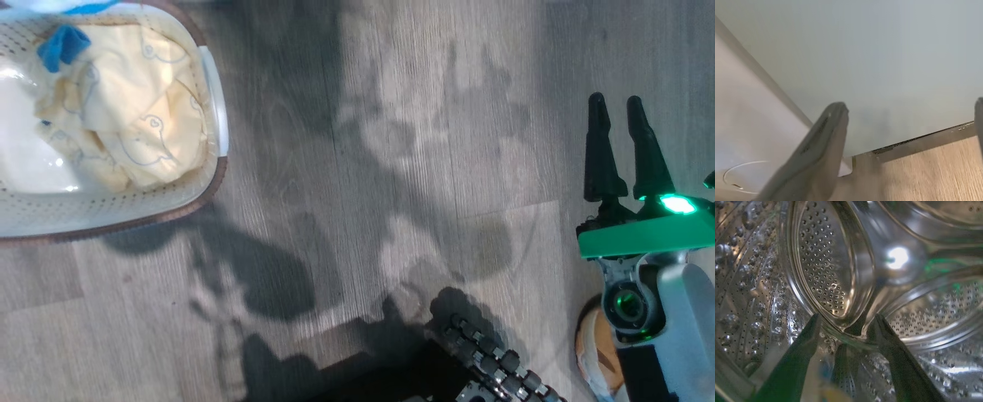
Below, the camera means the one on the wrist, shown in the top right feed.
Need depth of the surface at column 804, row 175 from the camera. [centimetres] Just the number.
8.3
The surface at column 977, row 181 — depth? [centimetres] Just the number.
45.0
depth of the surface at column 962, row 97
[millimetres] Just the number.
370
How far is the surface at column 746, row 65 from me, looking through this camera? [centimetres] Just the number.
30.9
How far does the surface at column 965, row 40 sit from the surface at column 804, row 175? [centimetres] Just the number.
25.8
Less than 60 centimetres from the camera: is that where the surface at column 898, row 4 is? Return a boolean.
true
